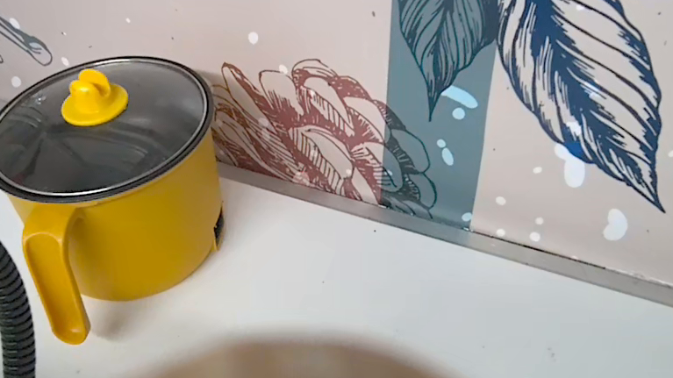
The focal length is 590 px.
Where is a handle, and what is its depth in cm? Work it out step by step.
Location: (53, 218)
Edges: (49, 204), (60, 340)
Size in pixels = sqrt((60 - 49)^2 + (340 - 204)^2) = 136 px
True size: about 9.7 cm
Depth = focal length * true size / size in pixels = 590 * 9.7 / 136 = 42.1 cm
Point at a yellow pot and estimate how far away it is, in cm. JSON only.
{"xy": [99, 145], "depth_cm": 42.3}
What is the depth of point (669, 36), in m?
0.39
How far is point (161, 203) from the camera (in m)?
0.43
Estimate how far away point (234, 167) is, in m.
0.63
